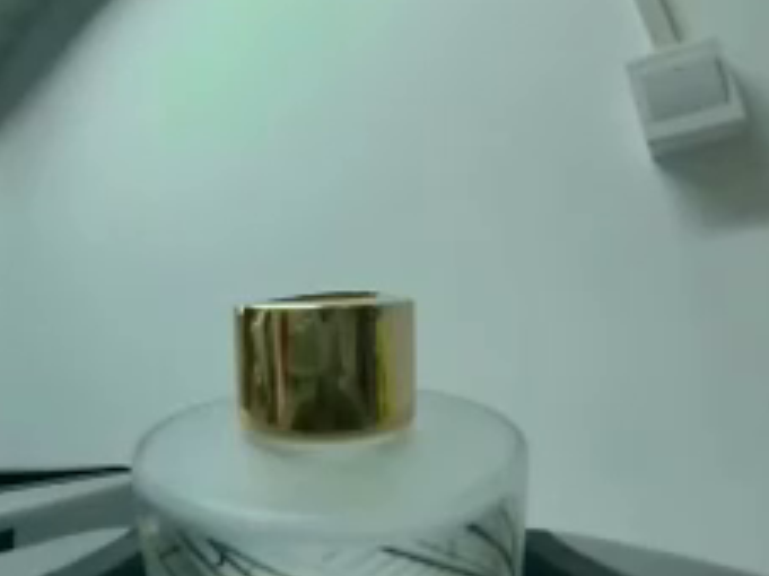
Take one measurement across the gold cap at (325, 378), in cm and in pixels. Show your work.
Physical size ≈ 2.3 cm
Edge pixels: (325, 293), (325, 442)
Apparent size = 442 - 293 = 149 px
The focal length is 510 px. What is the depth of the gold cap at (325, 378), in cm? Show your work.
Distance from the camera = focal length × physical size / apparent size = 510 × 2.3 / 149 = 7.9 cm
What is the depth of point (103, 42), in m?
1.203
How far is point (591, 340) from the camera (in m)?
0.427
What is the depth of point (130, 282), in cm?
93.3
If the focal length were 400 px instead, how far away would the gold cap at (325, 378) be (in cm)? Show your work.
Distance from the camera = focal length × physical size / apparent size = 400 × 2.3 / 149 = 6.2 cm
